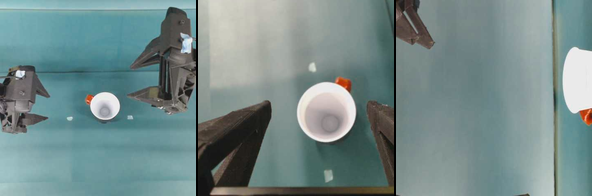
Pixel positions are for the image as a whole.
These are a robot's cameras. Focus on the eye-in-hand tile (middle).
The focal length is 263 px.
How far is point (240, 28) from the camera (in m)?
0.490
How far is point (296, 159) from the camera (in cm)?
42.1
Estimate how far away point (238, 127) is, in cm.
8.3
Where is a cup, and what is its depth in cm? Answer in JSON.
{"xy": [327, 112], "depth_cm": 41.3}
